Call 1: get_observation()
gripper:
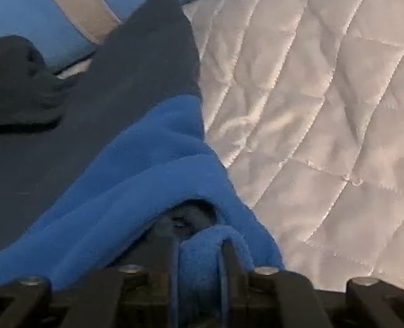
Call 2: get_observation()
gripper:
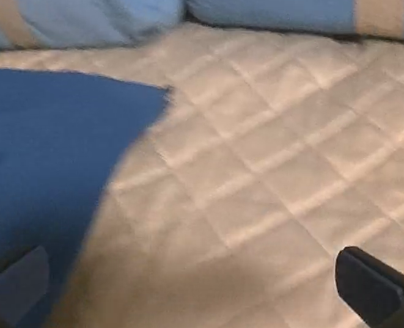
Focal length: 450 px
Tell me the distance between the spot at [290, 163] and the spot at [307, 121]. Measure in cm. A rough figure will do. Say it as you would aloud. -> Four centimetres
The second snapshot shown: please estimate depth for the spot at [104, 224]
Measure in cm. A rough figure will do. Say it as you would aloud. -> Thirty-one centimetres
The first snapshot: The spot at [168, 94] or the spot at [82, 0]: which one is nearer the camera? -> The spot at [168, 94]
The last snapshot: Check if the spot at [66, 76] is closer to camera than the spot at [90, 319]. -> No
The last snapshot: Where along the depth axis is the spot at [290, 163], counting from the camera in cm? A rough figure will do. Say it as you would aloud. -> Thirty-one centimetres
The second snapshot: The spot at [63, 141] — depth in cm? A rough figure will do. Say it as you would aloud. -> Twenty-nine centimetres
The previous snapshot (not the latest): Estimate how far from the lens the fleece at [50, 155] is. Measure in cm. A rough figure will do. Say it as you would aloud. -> Thirty-eight centimetres
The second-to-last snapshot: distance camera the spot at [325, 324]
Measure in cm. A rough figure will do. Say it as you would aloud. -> Seven centimetres
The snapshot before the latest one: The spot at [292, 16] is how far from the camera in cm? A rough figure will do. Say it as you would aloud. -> Thirty-three centimetres
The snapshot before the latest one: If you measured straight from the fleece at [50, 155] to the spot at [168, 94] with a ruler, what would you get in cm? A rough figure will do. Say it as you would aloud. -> Thirteen centimetres
